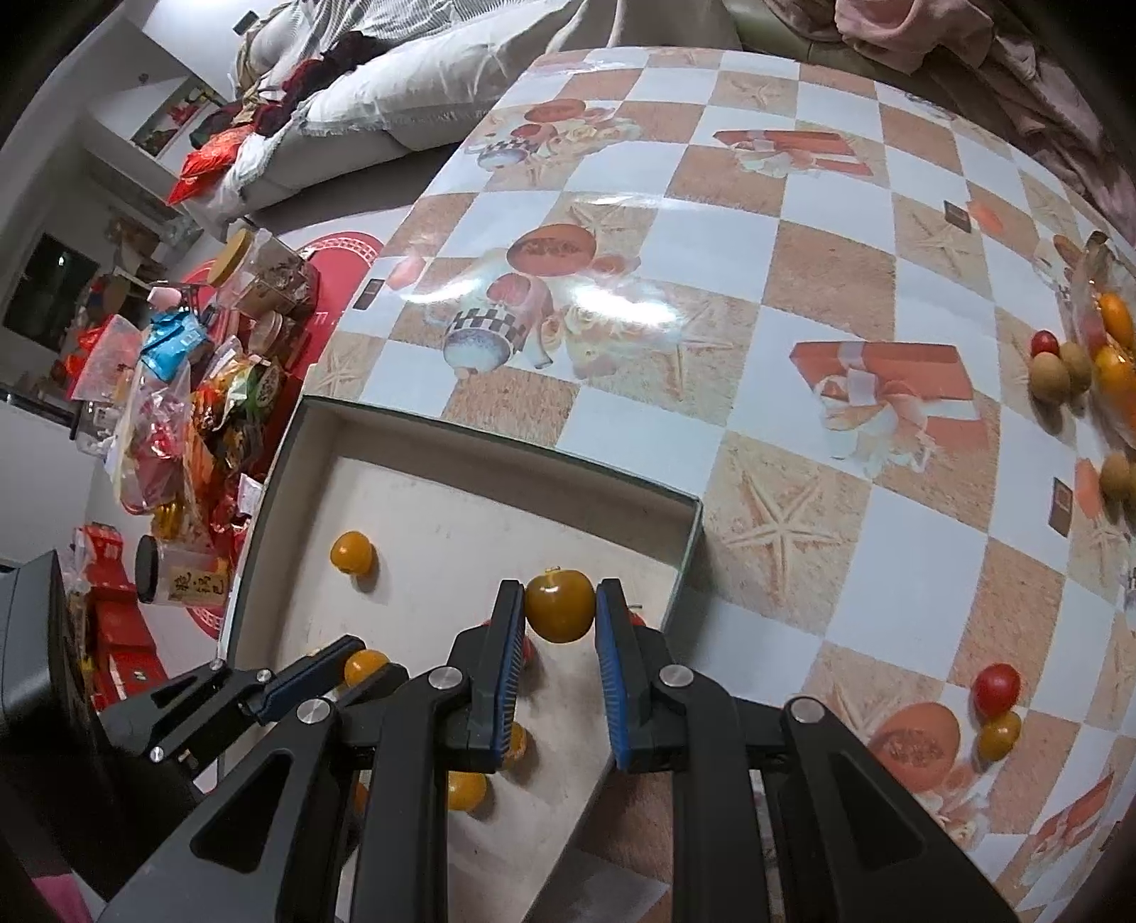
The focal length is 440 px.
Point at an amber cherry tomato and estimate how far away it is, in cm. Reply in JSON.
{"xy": [559, 605], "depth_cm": 11.6}
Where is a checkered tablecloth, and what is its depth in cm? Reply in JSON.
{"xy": [781, 285], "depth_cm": 17.0}
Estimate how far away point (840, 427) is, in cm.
14.9
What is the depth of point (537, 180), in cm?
23.8
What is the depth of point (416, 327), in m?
0.24
